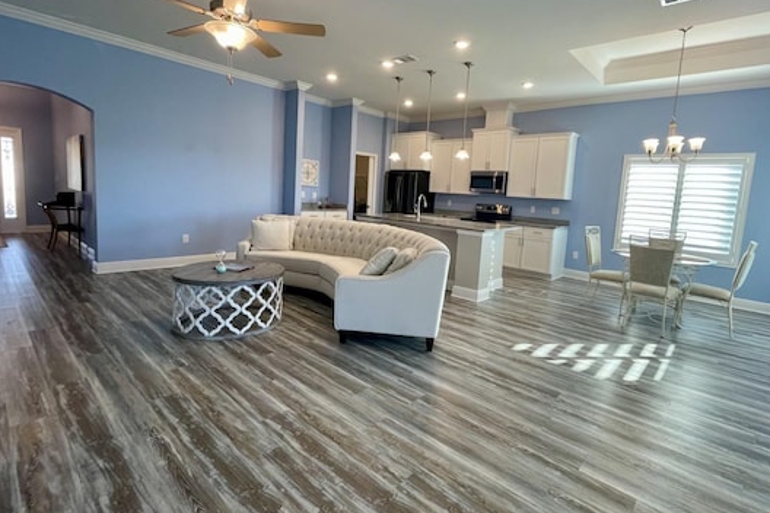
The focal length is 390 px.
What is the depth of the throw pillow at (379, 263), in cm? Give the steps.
Endpoints: (394, 247), (367, 275)
Actual size ~ 37.7 cm
Size in pixels = sqrt((394 - 367)**2 + (275 - 247)**2) = 39 px
Depth = focal length * actual size / size in pixels = 390 * 37.7 / 39 = 377.0 cm
